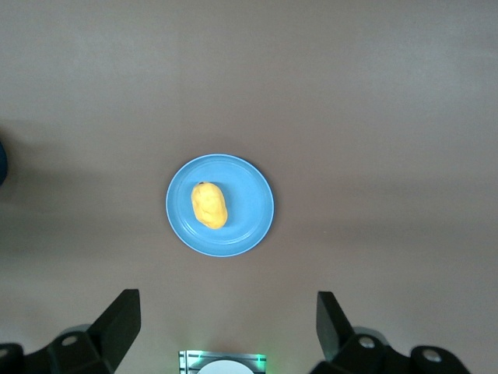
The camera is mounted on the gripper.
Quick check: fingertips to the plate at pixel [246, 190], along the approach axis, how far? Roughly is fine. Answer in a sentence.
Only counting the approach direction, the plate at pixel [246, 190] is forward of the fingertip plane by 40 cm.
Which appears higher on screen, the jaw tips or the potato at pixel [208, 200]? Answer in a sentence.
In the photo, the potato at pixel [208, 200] appears higher than the jaw tips.
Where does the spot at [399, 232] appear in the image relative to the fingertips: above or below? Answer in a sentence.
In the image, the spot at [399, 232] is above the fingertips.
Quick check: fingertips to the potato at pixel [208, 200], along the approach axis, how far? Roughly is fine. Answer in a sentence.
Only counting the approach direction, the potato at pixel [208, 200] is forward of the fingertip plane by 35 cm.
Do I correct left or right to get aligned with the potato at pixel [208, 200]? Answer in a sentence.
Relative to the gripper, the potato at pixel [208, 200] is on the left.
